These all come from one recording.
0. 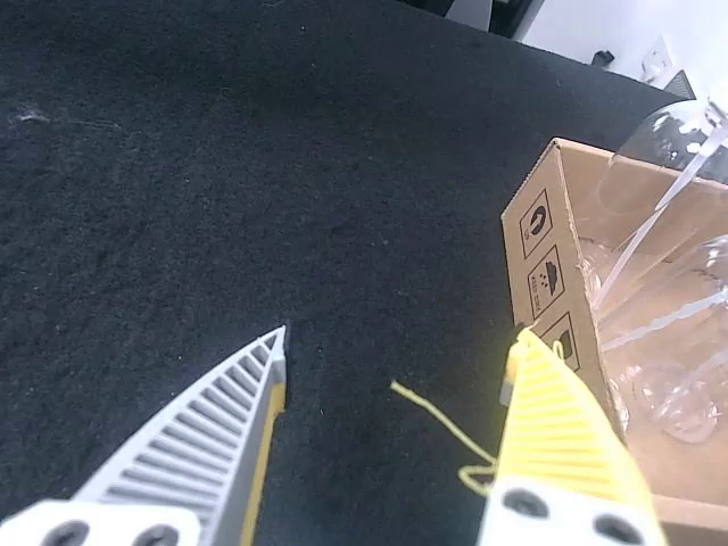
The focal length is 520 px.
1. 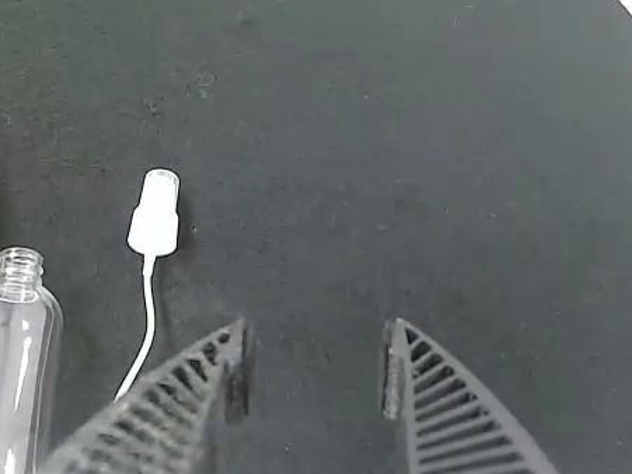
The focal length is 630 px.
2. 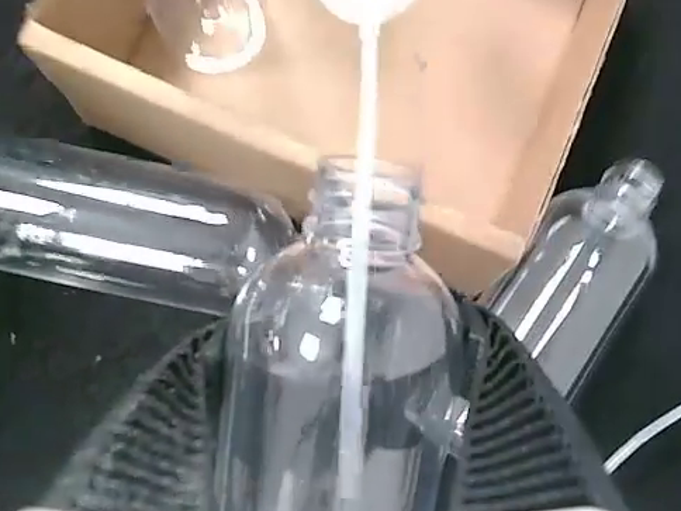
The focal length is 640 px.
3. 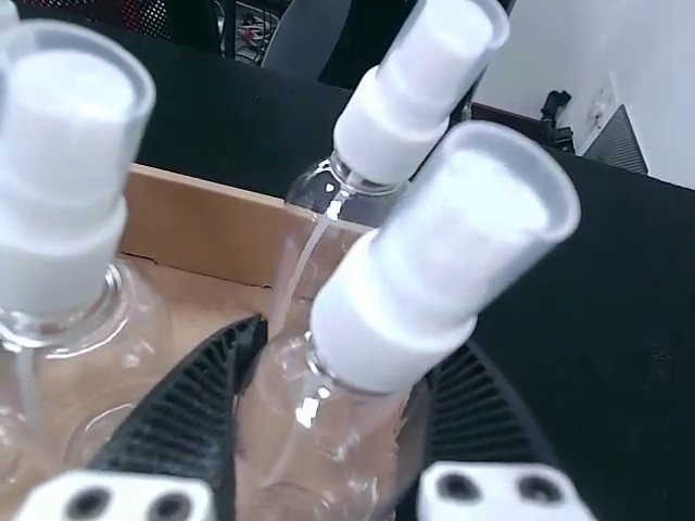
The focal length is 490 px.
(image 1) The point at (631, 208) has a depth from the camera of thirty-seven centimetres.
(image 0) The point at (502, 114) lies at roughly thirty-three centimetres from the camera.
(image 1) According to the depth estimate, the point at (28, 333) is twenty-five centimetres from the camera.
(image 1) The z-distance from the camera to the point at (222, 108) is thirty-six centimetres.
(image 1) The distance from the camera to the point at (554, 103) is forty centimetres.
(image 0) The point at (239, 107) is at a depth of twenty-eight centimetres.
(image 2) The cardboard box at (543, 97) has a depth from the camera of twenty-four centimetres.
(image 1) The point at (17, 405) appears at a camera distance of twenty-four centimetres.
